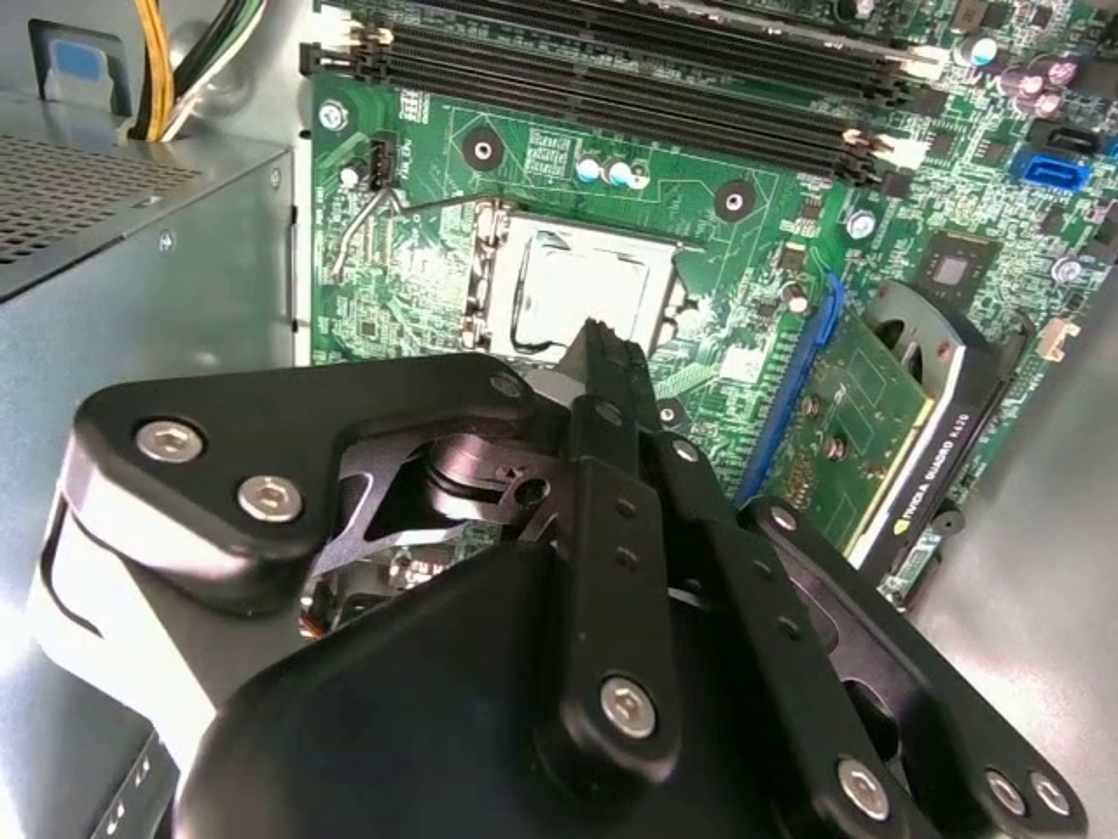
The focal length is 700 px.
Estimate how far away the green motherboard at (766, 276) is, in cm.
21.9
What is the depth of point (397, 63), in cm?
18.5
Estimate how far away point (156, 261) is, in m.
0.146
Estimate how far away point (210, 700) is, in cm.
6.2
